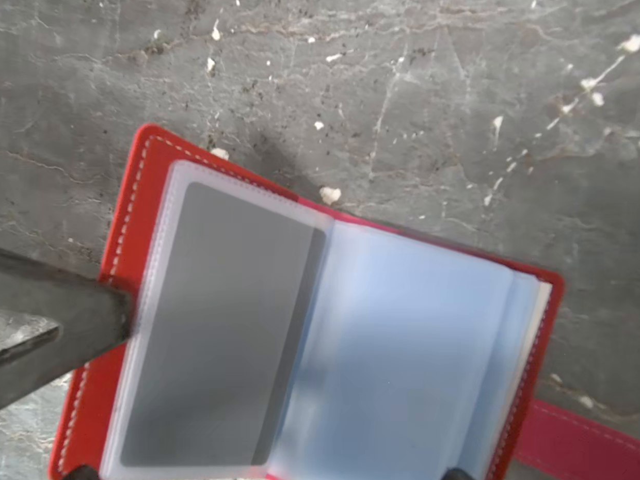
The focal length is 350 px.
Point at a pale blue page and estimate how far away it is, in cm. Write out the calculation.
Location: (410, 303)
Edges: (300, 358), (475, 406)
Size in pixels = √((475 − 300)² + (406 − 358)²) = 181 px
Actual size ≈ 6.2 cm
Distance from the camera = focal length × actual size ÷ size in pixels = 350 × 6.2 ÷ 181 = 12.0 cm
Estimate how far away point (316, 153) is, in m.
0.142
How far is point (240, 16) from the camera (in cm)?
14.9
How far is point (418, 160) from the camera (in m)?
0.134
